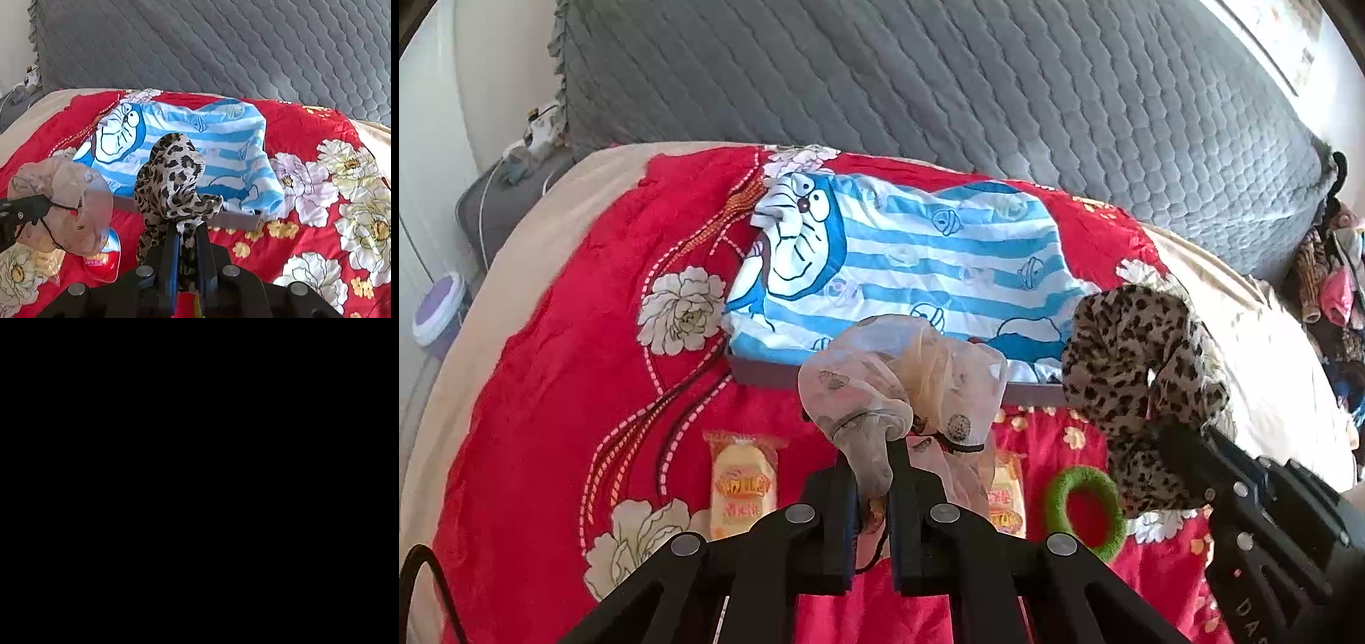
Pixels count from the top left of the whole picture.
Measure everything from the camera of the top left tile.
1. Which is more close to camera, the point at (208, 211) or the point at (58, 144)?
the point at (208, 211)
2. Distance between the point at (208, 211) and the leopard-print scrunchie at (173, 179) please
2.5 centimetres
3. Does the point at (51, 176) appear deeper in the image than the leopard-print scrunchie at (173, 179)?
yes
